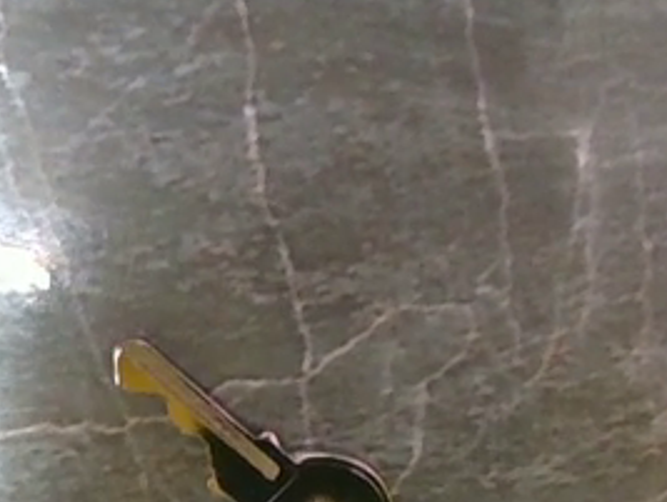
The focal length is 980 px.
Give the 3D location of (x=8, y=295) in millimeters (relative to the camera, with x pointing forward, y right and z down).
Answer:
(85, -27, 4)

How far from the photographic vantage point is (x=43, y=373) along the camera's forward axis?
0.09 m

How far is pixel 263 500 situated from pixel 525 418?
2.5 centimetres

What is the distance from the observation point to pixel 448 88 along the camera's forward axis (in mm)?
77

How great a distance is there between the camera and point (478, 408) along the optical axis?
86 mm

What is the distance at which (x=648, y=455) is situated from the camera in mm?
87

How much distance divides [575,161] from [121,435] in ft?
0.15

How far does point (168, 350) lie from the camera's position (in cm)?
8.6

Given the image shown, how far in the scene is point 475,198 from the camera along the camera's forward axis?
80 mm

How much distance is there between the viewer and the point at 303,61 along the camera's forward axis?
7.7 centimetres

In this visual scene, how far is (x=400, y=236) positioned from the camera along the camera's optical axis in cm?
8.1

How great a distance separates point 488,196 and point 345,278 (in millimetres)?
14

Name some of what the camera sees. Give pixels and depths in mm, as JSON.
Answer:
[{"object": "key", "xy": [246, 460], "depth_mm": 88}]

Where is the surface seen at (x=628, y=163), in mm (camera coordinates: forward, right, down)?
(78, 24, -7)

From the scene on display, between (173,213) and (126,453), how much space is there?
23 millimetres
